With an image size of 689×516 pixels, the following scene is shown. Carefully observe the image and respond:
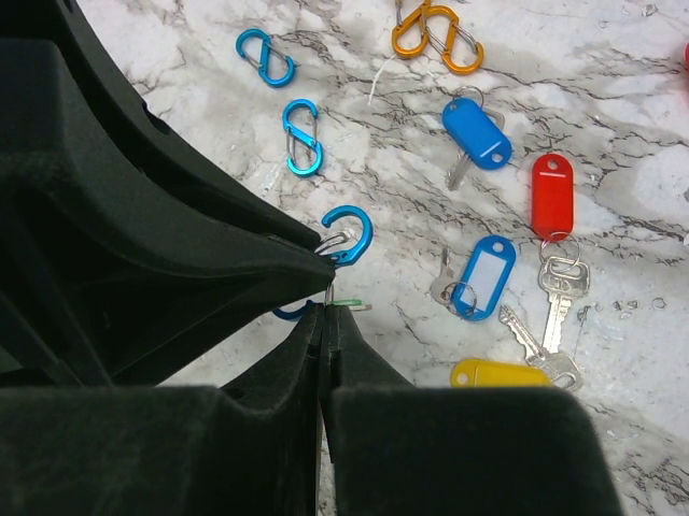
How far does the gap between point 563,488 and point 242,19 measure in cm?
33.4

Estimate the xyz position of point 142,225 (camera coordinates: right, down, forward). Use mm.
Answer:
(-32, -6, 67)

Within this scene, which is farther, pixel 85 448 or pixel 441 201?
pixel 441 201

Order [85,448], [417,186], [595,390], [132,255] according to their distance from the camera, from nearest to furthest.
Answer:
1. [85,448]
2. [132,255]
3. [595,390]
4. [417,186]

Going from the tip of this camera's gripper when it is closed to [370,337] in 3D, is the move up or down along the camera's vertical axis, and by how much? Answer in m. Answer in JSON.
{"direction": "down", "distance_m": 0.025}

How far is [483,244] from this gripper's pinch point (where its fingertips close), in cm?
11.7

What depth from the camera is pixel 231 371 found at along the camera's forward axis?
24.9 centimetres

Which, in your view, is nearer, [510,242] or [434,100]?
[510,242]

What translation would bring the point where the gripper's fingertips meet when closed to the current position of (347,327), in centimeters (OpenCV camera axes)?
(0.7, 0.0, -3.2)

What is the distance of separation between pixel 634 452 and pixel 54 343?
0.240m

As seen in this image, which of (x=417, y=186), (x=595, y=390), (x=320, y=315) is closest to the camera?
(x=320, y=315)

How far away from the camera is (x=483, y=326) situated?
8.84 inches

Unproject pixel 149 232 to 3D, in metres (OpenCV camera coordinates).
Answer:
(-0.032, -0.004, 0.069)

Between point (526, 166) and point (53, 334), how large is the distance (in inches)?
9.11

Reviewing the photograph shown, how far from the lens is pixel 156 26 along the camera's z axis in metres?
0.310

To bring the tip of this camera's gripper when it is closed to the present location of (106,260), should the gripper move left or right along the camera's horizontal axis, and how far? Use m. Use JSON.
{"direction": "left", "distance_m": 0.036}

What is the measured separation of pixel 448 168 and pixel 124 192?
207mm

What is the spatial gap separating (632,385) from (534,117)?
0.493 ft

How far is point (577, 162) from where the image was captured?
0.230m

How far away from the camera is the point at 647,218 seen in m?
0.217

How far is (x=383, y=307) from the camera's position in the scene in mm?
237

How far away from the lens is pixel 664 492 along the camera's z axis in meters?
0.195

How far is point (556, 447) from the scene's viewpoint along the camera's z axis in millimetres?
31

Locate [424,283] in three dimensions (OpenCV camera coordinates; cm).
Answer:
(4.3, 1.3, 23.5)

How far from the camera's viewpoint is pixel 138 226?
65 millimetres

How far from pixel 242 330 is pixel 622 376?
20.4 cm
